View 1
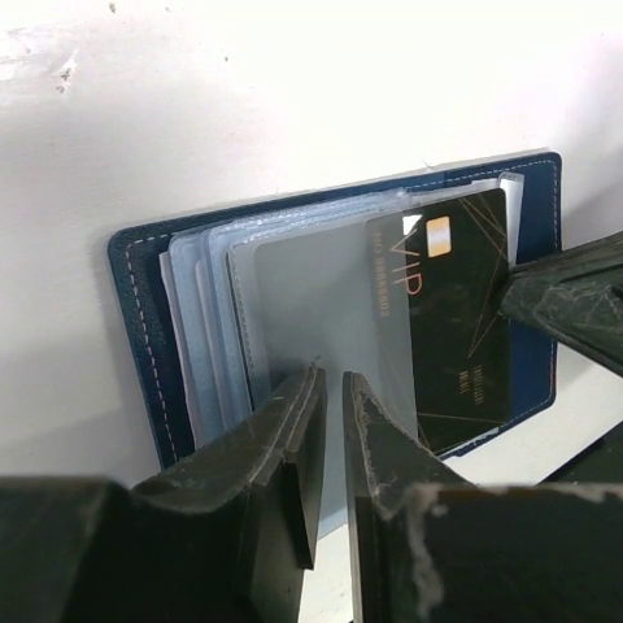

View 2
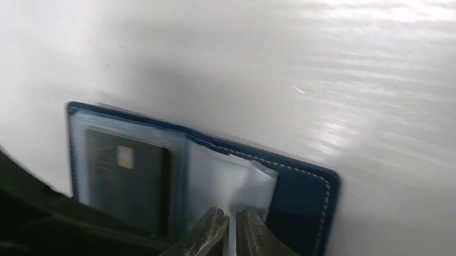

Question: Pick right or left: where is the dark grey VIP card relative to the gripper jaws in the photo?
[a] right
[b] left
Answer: b

